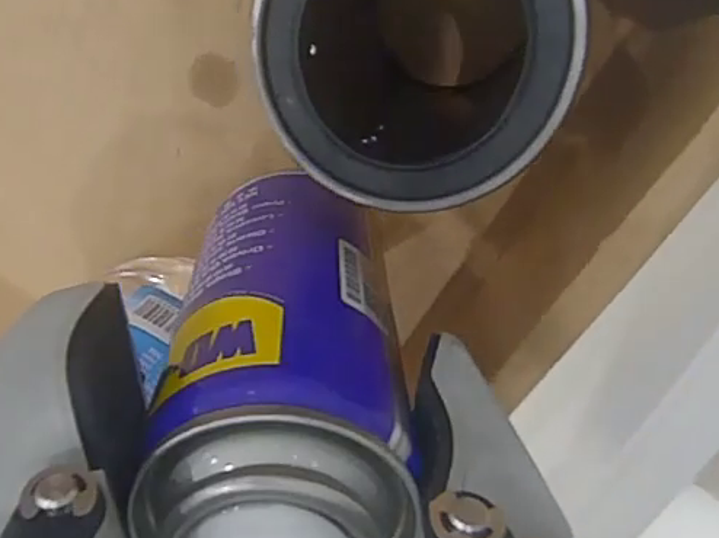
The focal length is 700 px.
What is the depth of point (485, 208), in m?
0.179
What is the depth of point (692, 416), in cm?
8.9
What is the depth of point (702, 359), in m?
0.085
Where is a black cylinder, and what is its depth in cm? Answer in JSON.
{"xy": [418, 9], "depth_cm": 16.1}
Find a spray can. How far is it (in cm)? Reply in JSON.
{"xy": [275, 509], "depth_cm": 9.7}
